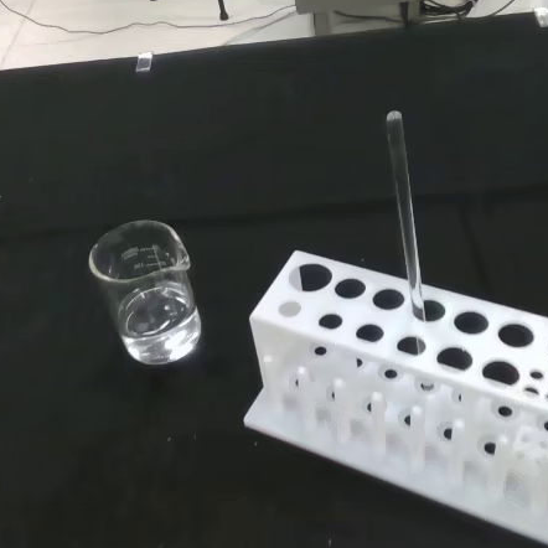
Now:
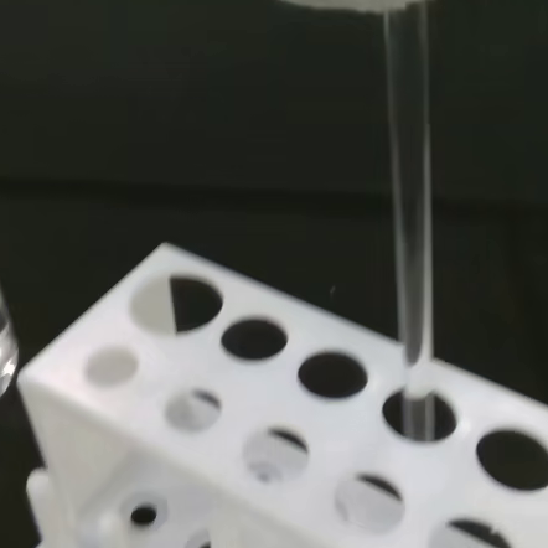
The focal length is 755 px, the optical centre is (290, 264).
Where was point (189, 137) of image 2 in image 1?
[255, 176]
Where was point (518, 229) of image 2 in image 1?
[466, 208]
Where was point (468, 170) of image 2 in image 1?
[432, 173]
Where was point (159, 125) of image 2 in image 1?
[234, 172]
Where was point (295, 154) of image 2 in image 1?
[324, 178]
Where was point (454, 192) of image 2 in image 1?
[425, 190]
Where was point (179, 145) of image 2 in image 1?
[250, 183]
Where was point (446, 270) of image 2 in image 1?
[425, 240]
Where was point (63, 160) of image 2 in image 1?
[183, 204]
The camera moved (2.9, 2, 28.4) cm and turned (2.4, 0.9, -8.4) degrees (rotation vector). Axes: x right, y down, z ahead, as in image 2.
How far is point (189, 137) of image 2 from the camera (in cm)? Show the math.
Match in image 1: (255, 176)
Lens distortion: small
Corrected for the turn = (255, 176) rotated by (-2.4, -0.9, 8.4) degrees = (254, 203)
Disparity in y = 203 - 137 = 66 px
Pixels from centre = 203 - 264 = -61 px
Depth = (focal length * move down - pixels from centre * move ahead) / disparity = (755 * 2 - (-61) * 28.4) / 66 = (1510 - (-1732.4)) / 66 = 3242.4 / 66 = 49.1 cm
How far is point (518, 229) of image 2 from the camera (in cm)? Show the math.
Match in image 1: (466, 208)
Lens distortion: small
Corrected for the turn = (466, 208) rotated by (-2.4, -0.9, 8.4) degrees = (457, 265)
Disparity in x = 457 - 518 = -61 px
Pixels from centre = 457 - 290 = 167 px
Depth = (focal length * move right - pixels from centre * move ahead) / disparity = (755 * 2.9 - 167 * 28.4) / (-61) = (2189.5 - 4742.8) / (-61) = -2553.3 / (-61) = 41.9 cm
